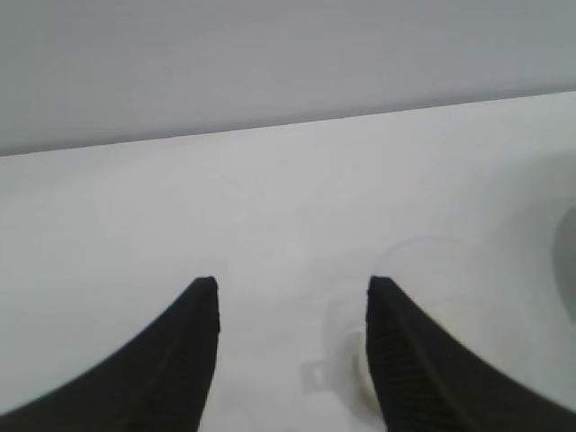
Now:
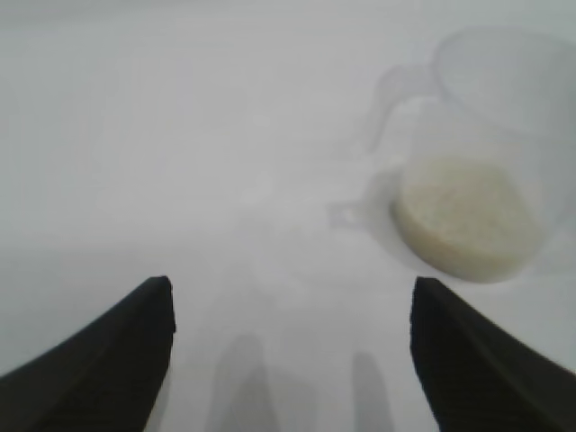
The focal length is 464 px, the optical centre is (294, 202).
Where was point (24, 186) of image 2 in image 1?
[29, 368]
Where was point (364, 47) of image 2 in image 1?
[322, 179]
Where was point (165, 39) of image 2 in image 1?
[144, 188]
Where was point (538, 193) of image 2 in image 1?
hidden
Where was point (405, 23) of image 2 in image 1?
[358, 149]
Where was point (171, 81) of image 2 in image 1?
[152, 236]
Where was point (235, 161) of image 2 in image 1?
hidden
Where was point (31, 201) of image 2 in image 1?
[35, 383]
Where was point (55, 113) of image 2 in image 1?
[50, 284]
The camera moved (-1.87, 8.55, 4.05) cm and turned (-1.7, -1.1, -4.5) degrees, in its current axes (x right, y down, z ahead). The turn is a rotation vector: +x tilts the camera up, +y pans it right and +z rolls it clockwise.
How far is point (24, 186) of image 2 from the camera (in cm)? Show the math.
Match in image 1: (29, 368)
Lens distortion: small
Without the rotation = (29, 368) rotated by (1.7, 1.1, 4.5) degrees = (32, 331)
Disparity in y = 331 − 186 = 145 px
Pixels from centre = 331 − 202 = 129 px
Depth = (focal length × move down − pixels from centre × move ahead) ÷ disparity = (464 × 8.55 − 129 × 4.05) ÷ 145 = (3967.2 − 522.45) ÷ 145 = 3444.75 ÷ 145 = 23.8 cm
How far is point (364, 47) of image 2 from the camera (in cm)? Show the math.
Match in image 1: (322, 179)
Lens distortion: small
Without the rotation = (322, 179) rotated by (1.7, 1.1, 4.5) degrees = (333, 168)
Disparity in y = 168 − 47 = 121 px
Pixels from centre = 168 − 202 = -34 px
Depth = (focal length × move down − pixels from centre × move ahead) ÷ disparity = (464 × 8.55 − (-34) × 4.05) ÷ 121 = (3967.2 − (-137.7)) ÷ 121 = 4104.9 ÷ 121 = 33.9 cm
